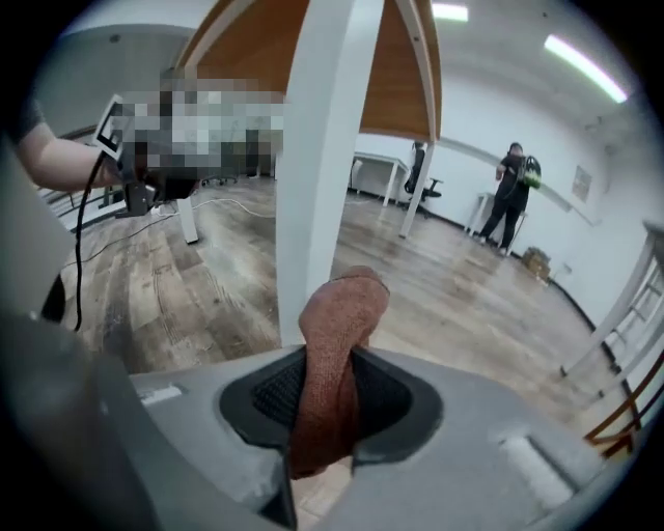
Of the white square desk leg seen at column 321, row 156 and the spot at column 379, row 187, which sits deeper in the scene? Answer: the spot at column 379, row 187
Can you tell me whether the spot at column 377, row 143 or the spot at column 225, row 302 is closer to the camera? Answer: the spot at column 225, row 302
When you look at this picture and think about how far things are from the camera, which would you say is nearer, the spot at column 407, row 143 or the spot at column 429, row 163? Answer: the spot at column 429, row 163
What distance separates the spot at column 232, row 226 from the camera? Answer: 0.76 meters
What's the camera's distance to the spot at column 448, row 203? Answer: 2.38 meters
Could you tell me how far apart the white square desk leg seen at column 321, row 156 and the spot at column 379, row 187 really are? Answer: 3.45 meters
